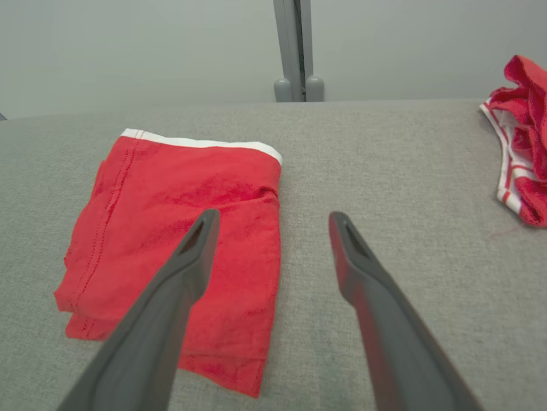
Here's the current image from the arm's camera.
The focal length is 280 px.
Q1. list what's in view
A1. folded red cloth, crumpled red and white cloth, gripper fingers, grey surface, pale wall, grey metal post

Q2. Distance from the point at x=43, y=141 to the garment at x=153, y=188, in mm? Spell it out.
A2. three hundred eight millimetres

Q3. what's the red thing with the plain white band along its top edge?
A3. It's a folded piece of red fabric, possibly a garment.

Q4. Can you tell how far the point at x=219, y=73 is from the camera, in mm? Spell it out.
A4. six hundred thirteen millimetres

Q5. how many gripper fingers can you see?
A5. two

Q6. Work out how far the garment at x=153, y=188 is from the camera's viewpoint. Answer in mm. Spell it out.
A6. two hundred twelve millimetres

